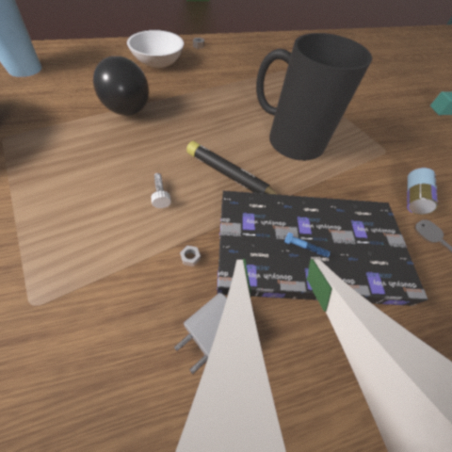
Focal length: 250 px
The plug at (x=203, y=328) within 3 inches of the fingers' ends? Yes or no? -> no
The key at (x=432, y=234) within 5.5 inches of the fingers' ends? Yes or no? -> no
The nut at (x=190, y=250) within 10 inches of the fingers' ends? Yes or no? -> yes
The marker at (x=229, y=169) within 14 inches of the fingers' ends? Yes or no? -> yes
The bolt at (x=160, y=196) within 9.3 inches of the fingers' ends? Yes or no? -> yes
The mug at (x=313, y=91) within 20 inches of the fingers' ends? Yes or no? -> yes
